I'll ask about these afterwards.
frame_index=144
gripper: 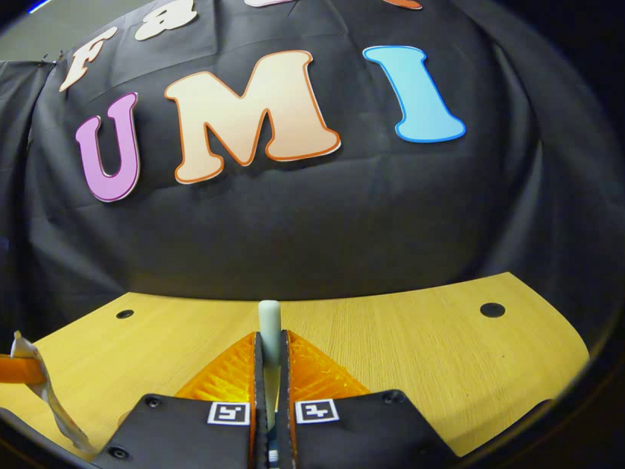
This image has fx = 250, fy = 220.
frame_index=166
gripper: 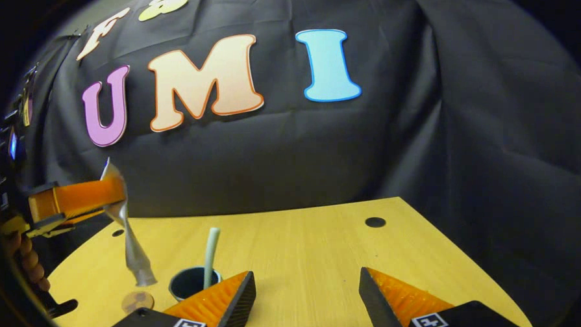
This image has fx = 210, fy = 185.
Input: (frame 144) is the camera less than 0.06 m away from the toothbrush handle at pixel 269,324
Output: No
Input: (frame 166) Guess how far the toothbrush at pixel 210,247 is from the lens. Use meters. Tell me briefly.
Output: 0.245 m.
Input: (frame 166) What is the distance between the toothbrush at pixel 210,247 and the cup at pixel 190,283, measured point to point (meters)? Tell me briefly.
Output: Approximately 0.082 m.
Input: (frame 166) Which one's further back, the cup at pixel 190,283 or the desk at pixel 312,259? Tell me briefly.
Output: Farther: the desk
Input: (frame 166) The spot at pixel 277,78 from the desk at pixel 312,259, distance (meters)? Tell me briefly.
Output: approx 0.543 m
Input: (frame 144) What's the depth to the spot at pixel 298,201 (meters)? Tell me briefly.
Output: Approximately 0.492 m.
